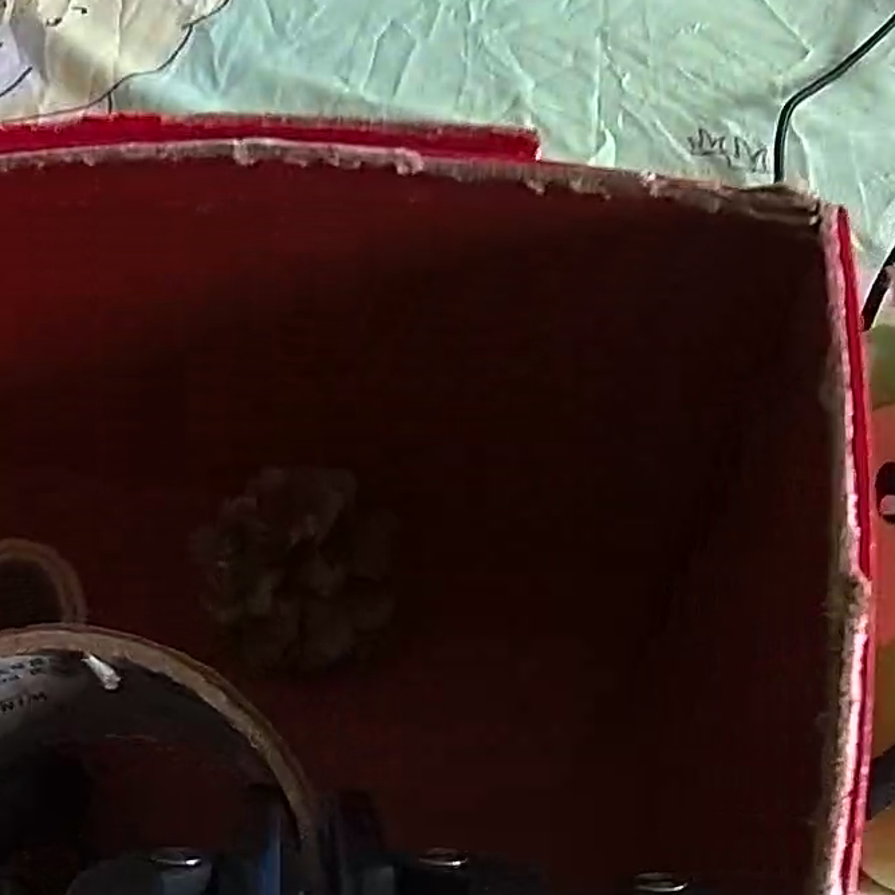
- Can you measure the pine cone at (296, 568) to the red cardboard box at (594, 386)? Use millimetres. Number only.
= 82
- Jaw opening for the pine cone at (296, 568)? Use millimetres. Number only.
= 47
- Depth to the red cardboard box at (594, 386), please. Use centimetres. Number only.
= 19.8
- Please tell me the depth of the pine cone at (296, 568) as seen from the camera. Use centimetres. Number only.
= 23.6
